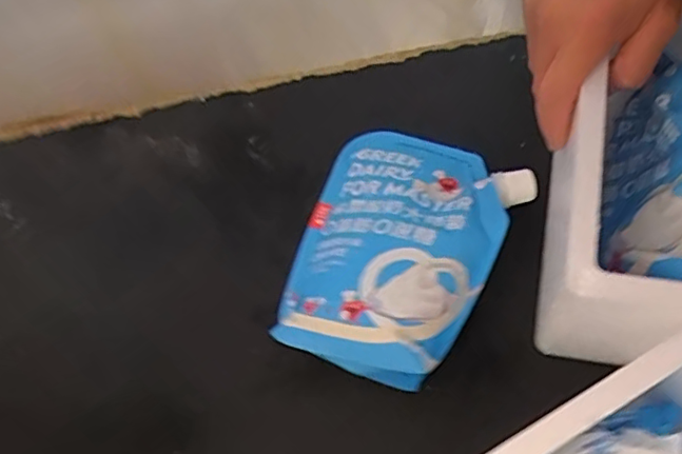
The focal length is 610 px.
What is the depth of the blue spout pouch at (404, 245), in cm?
43.5
